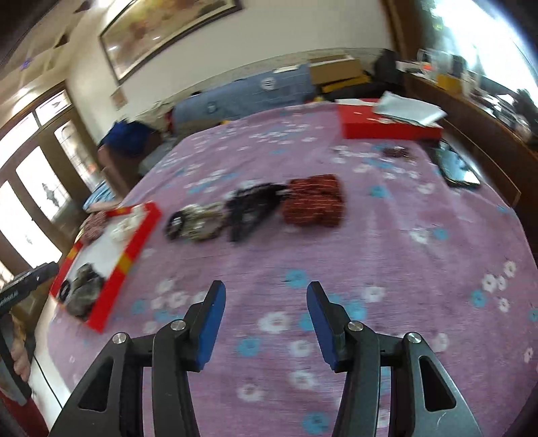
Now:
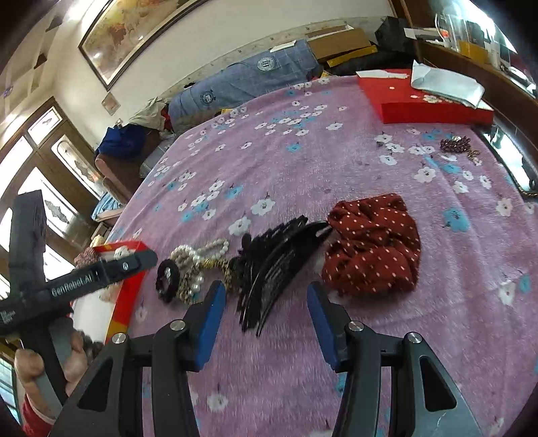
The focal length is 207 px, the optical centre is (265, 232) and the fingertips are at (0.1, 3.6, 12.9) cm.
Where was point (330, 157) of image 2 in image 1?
[301, 158]
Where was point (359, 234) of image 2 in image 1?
[303, 190]
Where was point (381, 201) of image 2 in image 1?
[322, 177]
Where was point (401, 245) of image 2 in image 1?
[330, 197]
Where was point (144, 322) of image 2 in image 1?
[150, 257]
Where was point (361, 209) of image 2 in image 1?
[308, 180]
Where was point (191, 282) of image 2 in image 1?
[195, 224]
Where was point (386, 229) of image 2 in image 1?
[319, 187]
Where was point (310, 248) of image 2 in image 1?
[276, 202]
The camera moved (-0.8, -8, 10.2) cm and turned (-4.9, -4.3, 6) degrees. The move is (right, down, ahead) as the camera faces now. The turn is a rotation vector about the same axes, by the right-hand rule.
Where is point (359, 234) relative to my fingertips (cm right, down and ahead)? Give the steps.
Same point in image 1: (303, 190)
Lens distortion: small
With the camera's turn undone = (303, 190) rotated by (4.9, 4.3, -6) degrees = (315, 166)
Disparity in y = 166 - 234 = -68 px
Pixels from centre = 166 - 232 = -66 px
Depth = (focal length * move down - pixels from centre * move ahead) / disparity = (207 * (-8) - (-66) * 10.2) / (-68) = (-1656 - (-673.2)) / (-68) = -982.8 / (-68) = 14.5 cm
Right of the camera: about 7.1 cm
Down from the camera: about 0.2 cm
From the fingertips = (right, down, depth) - fingertips = (7.1, 0.2, 14.5) - (0.1, 3.6, 12.9) = (7.0, -3.4, 1.6) cm
If I closed now, would that point be between the fingertips? no
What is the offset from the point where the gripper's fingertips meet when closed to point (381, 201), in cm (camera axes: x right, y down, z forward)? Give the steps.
Same point in image 1: (322, 177)
Lens distortion: large, but it mostly cancels out here
With the camera's turn undone = (322, 177) rotated by (4.9, 4.3, -6) degrees = (334, 149)
Disparity in y = 149 - 201 = -52 px
Pixels from centre = 149 - 232 = -83 px
Depth = (focal length * move down - pixels from centre * move ahead) / disparity = (207 * (-8) - (-83) * 10.2) / (-52) = (-1656 - (-846.6)) / (-52) = -809.4 / (-52) = 15.6 cm
Right of the camera: about 9.9 cm
Down from the camera: about -2.6 cm
From the fingertips = (right, down, depth) - fingertips = (9.9, -2.6, 15.6) - (0.1, 3.6, 12.9) = (9.8, -6.2, 2.7) cm
If I closed now, would that point be between the fingertips? no
